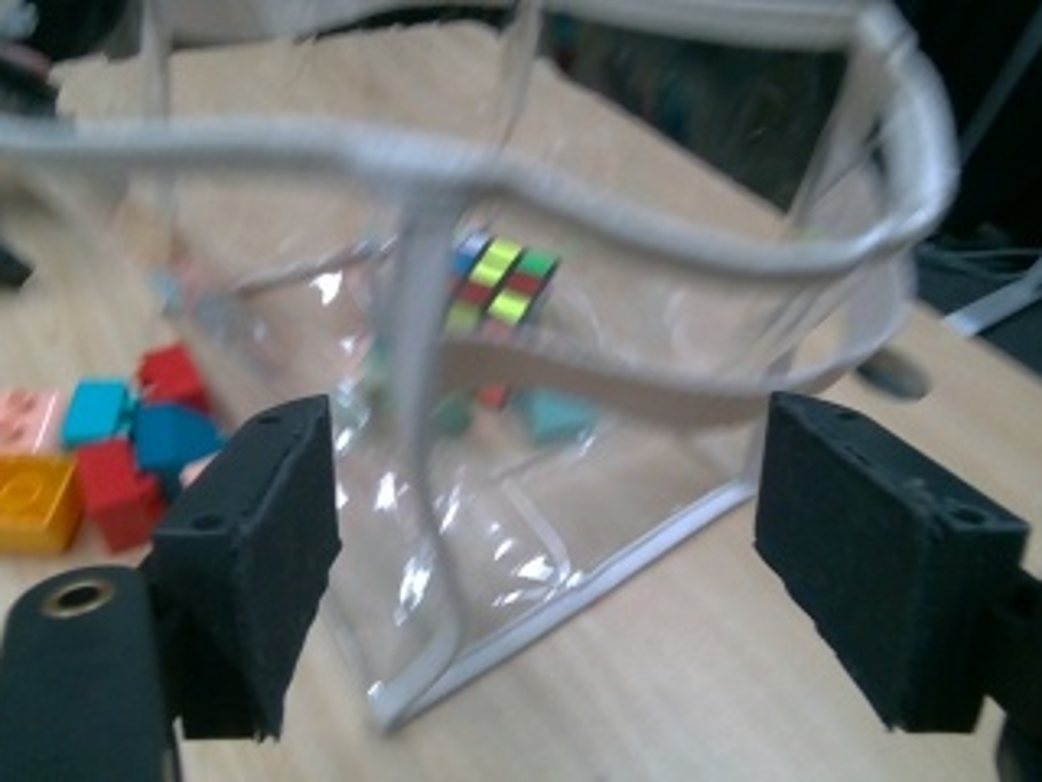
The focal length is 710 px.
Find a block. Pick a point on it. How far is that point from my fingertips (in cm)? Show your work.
Where the fingertips would meet: pixel (543, 433), depth ≈ 11.2 cm
Block: pixel (21, 513), depth ≈ 25.9 cm
Ahead = object depth − fingertip depth = 25.9 − 11.2 = 14.7 cm
Right of the fingertips ≈ -18.1 cm
Down from the fingertips ≈ 3.8 cm
Distance = √(ahead² + right² + down²) = √(14.7² + (-18.1)² + 3.8²) = 23.6 cm
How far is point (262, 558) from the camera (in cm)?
7.0
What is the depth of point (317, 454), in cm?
8.9
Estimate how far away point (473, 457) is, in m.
0.330
